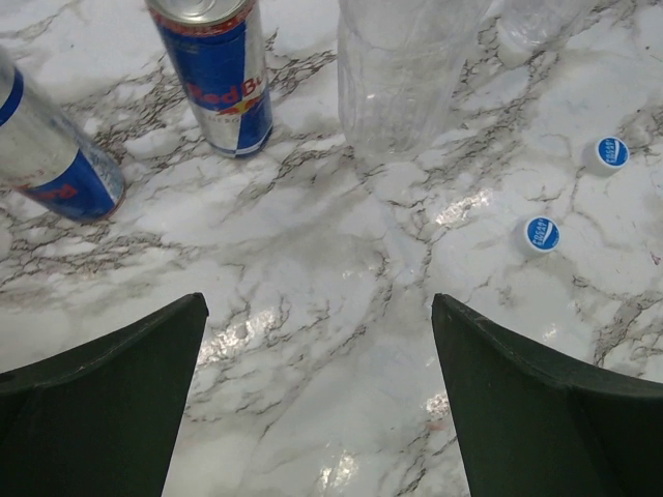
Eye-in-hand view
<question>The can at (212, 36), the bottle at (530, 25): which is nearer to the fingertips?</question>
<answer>can</answer>
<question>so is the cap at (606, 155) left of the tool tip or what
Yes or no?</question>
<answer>no</answer>
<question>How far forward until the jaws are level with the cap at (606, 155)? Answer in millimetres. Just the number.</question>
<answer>181</answer>
